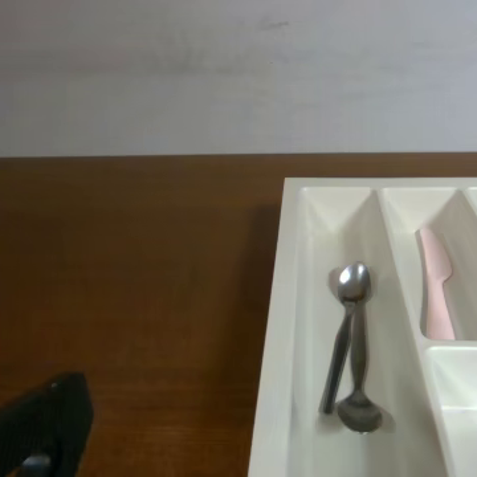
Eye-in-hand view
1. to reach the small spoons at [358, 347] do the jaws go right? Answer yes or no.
yes
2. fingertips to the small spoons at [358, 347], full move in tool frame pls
1.8 inches to the right; 5.4 inches down; 7.0 inches forward
